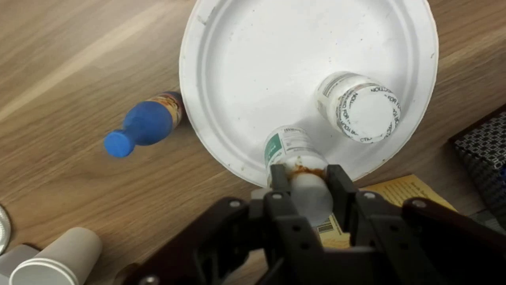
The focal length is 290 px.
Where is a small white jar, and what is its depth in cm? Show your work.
Pixel: (369, 113)
Edges: (341, 132), (374, 80)
Apparent size = sqrt((374 - 341)^2 + (132 - 80)^2) = 62 px
Actual size ≈ 4.0 cm
Distance from the camera = focal length * actual size / apparent size = 290 * 4.0 / 62 = 18.7 cm
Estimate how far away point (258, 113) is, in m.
0.276
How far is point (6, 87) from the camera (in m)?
0.276
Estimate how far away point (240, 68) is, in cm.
26.3
